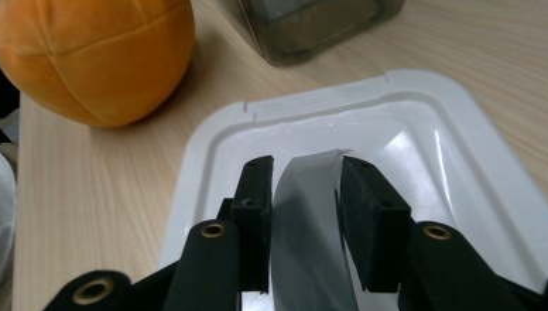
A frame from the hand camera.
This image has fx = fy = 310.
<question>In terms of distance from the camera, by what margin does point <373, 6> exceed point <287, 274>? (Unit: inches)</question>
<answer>5.9</answer>
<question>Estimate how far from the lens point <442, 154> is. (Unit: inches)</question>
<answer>6.3</answer>
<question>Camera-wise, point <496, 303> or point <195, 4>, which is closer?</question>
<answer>point <496, 303></answer>
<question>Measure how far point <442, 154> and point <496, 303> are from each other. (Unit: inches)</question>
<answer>4.9</answer>
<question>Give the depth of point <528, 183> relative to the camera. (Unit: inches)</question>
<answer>5.5</answer>
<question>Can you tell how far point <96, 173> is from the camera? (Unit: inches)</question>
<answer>8.5</answer>
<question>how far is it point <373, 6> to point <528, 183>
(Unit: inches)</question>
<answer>6.3</answer>
